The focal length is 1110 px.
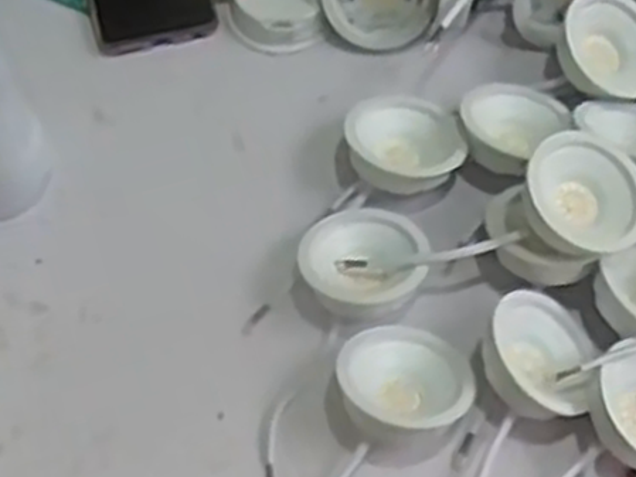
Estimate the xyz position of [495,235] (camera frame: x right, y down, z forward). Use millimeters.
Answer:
(99, -2, 615)

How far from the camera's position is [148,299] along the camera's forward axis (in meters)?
0.635

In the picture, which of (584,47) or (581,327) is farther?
(584,47)

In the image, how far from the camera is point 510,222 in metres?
0.615

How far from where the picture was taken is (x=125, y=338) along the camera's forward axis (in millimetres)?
625

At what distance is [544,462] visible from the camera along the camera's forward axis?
0.583m

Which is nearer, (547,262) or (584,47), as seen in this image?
(547,262)

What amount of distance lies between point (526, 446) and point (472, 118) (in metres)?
0.193

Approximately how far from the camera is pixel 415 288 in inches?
24.63

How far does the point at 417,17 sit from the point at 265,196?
0.508 ft

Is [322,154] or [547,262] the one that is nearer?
[547,262]

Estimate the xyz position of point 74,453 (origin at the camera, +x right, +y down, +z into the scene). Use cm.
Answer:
(-12.8, 11.4, 59.7)

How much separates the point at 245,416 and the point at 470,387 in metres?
0.123

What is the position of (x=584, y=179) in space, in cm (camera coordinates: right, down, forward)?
(14.7, -3.3, 60.3)

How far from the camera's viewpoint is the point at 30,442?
601 mm

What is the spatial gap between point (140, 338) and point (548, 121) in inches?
10.66

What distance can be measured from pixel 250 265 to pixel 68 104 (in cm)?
15.8

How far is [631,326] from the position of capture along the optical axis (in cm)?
58.7

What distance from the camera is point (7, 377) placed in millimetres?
618

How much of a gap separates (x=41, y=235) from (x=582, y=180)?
310 millimetres

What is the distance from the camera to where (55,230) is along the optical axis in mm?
655
